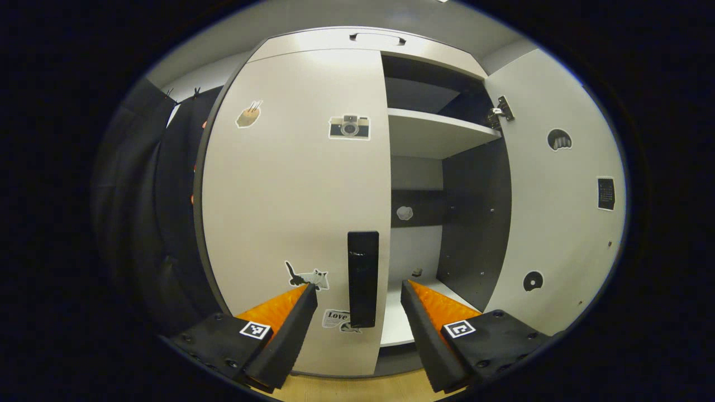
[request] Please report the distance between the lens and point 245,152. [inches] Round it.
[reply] approximately 7 inches
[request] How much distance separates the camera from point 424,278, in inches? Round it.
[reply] approximately 21 inches
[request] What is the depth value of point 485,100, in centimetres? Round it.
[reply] approximately 25 centimetres
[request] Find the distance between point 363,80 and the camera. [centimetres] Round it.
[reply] approximately 19 centimetres
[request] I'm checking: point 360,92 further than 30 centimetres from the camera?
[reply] no
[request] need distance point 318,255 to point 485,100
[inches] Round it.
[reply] approximately 19 inches
